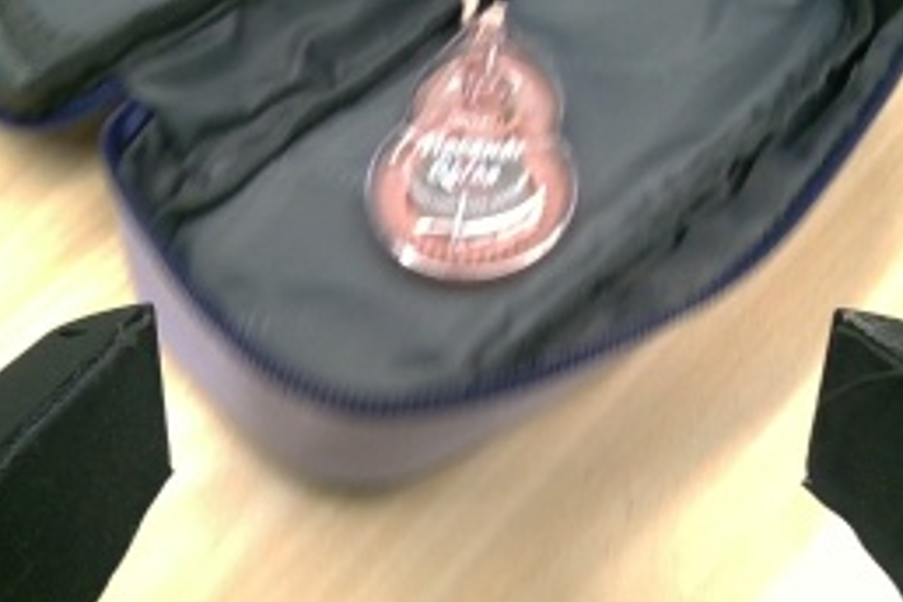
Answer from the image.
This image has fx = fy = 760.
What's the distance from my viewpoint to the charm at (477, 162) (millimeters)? About 196 mm.
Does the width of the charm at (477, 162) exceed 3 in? No.
